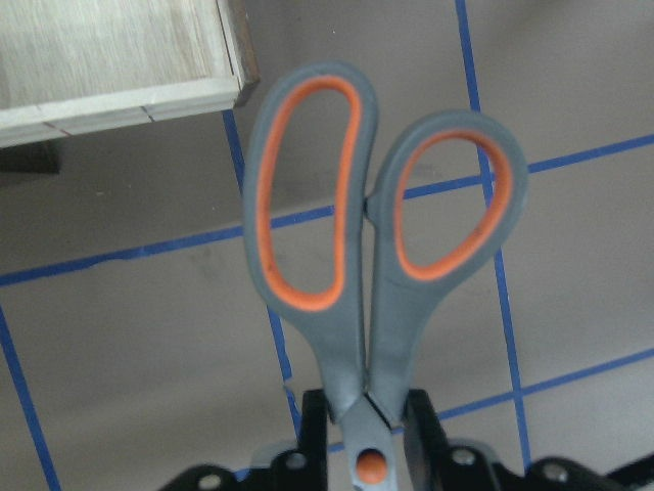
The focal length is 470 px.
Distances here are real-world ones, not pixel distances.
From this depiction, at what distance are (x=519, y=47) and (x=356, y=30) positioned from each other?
165mm

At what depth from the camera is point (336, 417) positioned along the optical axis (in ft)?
0.475

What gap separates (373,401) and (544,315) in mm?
428

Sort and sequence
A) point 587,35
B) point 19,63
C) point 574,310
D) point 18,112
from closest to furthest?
1. point 18,112
2. point 19,63
3. point 587,35
4. point 574,310

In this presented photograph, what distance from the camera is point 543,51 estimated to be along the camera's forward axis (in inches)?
18.58

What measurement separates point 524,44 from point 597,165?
14.8 centimetres

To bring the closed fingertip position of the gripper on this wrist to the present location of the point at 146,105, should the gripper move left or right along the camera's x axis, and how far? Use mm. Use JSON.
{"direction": "left", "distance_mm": 115}

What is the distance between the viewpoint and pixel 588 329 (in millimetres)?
522

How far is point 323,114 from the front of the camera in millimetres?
445

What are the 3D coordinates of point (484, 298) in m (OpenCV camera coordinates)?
(0.164, 0.053, 0.497)

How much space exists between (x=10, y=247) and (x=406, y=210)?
0.363 meters

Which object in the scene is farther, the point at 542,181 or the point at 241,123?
the point at 542,181

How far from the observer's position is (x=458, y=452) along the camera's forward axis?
0.375 feet

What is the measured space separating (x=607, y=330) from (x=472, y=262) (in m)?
0.484

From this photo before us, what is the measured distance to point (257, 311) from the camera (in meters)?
0.460

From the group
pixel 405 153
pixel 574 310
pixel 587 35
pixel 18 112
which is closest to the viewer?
pixel 405 153

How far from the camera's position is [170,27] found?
1.017ft

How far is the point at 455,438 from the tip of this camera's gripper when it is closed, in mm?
403

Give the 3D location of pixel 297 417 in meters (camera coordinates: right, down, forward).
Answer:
(-0.031, 0.173, 0.481)

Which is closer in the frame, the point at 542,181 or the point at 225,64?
the point at 225,64

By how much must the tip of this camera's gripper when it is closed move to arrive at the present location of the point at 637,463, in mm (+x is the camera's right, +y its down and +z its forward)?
(104, 24, 17)

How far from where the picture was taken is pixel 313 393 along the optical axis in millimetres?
157

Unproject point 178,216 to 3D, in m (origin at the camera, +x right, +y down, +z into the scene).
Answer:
(-0.138, -0.029, 0.436)

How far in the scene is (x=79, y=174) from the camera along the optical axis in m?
0.418

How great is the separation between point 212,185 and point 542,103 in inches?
13.30

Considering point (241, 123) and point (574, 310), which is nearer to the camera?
point (241, 123)

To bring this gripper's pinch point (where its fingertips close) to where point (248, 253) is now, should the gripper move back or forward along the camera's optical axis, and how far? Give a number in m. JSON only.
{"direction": "back", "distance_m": 0.023}
